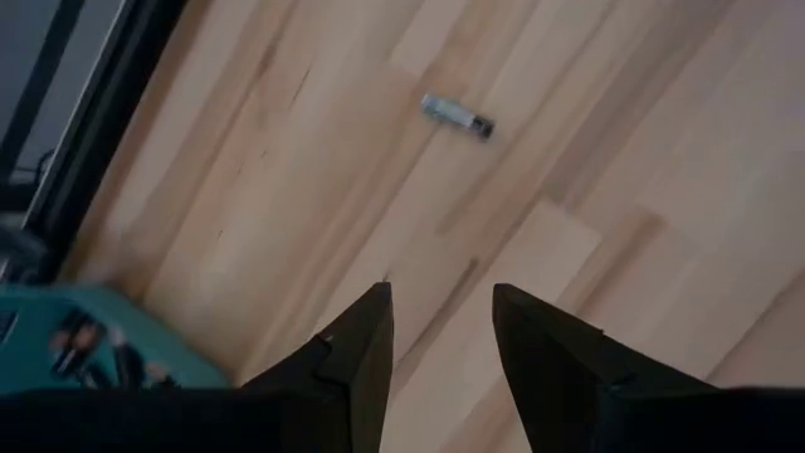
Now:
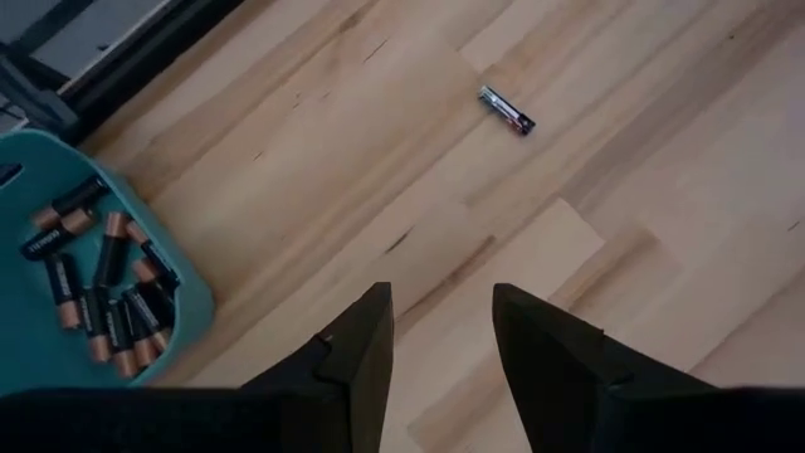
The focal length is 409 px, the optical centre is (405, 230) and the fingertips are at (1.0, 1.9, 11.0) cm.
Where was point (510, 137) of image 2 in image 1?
[472, 143]
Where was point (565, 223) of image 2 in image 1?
[552, 225]
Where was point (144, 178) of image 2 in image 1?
[129, 278]
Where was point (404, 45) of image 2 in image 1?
[328, 71]
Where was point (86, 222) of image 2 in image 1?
[92, 338]
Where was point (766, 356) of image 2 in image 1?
out of view
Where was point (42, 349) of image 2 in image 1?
out of view
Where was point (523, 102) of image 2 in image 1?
[475, 99]
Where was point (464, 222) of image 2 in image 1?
[443, 249]
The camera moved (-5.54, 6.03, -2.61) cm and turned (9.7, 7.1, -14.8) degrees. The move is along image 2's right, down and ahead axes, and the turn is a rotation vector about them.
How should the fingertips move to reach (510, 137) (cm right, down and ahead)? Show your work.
Same point in image 1: (472, 143)
Lens distortion: small
Without the rotation = (472, 143) rotated by (-9.7, -7.1, 14.8) degrees = (431, 226)
Disparity in y = 226 - 137 = 89 px
Pixels from centre = 226 - 230 = -4 px
Depth = (focal length * move down - pixels from centre * move ahead) / disparity = (409 * 6.03 - (-4) * (-2.61)) / 89 = (2466.27 - 10.44) / 89 = 2455.83 / 89 = 27.6 cm
Right of the camera = (x - centre x) * depth / focal length = (510 - 405) * 27.6 / 409 = 7.1 cm
Down from the camera = (y - centre y) * depth / focal length = (137 - 230) * 27.6 / 409 = -6.3 cm
Offset = (right, down, depth) - fingertips = (7.1, -6.3, 27.6) - (1.0, 1.9, 11.0) = (6.1, -8.2, 16.6) cm
Between the fingers? no
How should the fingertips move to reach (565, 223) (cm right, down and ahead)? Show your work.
Same point in image 1: (552, 225)
Lens distortion: small
Without the rotation = (552, 225) rotated by (-9.7, -7.1, 14.8) degrees = (487, 324)
Disparity in y = 324 - 223 = 101 px
Pixels from centre = 324 - 230 = 94 px
Depth = (focal length * move down - pixels from centre * move ahead) / disparity = (409 * 6.03 - 94 * (-2.61)) / 101 = (2466.27 - (-245.34)) / 101 = 2711.61 / 101 = 26.8 cm
Right of the camera = (x - centre x) * depth / focal length = (565 - 405) * 26.8 / 409 = 10.5 cm
Down from the camera = (y - centre y) * depth / focal length = (223 - 230) * 26.8 / 409 = -0.5 cm
Offset = (right, down, depth) - fingertips = (10.5, -0.5, 26.8) - (1.0, 1.9, 11.0) = (9.5, -2.4, 15.8) cm
Between the fingers? no
